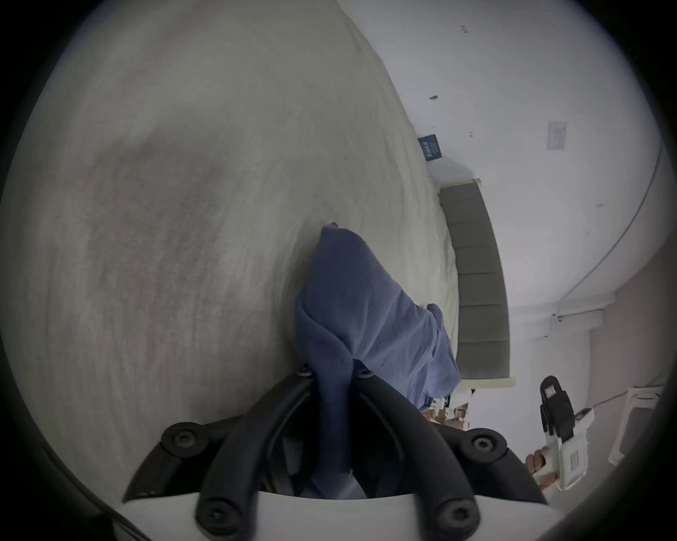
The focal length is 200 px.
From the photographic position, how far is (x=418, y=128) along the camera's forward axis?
0.866 metres

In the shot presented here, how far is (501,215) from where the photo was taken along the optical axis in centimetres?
127.5

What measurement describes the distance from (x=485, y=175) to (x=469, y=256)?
68.3cm

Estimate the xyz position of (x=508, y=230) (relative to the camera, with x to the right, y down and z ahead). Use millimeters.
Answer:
(1576, -379, 1406)

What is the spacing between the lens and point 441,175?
3.711ft

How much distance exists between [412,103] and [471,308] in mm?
1042

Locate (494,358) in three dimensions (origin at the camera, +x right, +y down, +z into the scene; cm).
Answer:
(65.7, 36.5, 62.8)

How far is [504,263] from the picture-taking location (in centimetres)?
187.8

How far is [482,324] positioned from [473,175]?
0.979 m

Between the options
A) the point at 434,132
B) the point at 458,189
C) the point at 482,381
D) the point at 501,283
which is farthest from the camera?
the point at 458,189

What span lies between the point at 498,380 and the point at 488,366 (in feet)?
0.269

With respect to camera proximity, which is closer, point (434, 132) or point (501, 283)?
point (501, 283)

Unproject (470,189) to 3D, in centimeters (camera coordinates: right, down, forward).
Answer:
(81.3, -51.0, 100.3)

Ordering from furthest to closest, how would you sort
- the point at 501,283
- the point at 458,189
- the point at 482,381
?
the point at 458,189 > the point at 501,283 > the point at 482,381

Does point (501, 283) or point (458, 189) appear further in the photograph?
point (458, 189)

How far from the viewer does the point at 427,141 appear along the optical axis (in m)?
0.927

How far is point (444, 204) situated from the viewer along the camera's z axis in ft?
3.450

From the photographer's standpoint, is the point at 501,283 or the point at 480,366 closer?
the point at 480,366

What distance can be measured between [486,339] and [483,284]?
25.4cm

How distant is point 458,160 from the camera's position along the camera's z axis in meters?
0.986

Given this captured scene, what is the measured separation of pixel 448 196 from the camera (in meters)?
1.059

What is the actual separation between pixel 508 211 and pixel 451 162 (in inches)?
29.18

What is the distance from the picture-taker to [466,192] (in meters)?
1.008
